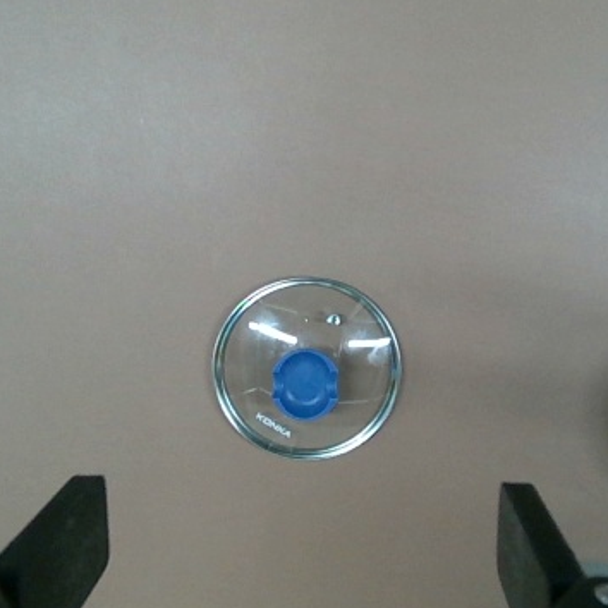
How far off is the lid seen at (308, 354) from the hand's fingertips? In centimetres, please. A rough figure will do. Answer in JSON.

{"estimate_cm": 40}

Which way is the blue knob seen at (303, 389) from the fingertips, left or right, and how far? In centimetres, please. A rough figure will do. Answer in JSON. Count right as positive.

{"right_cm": -3}

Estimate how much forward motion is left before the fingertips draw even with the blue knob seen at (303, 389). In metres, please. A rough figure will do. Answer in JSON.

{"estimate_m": 0.40}

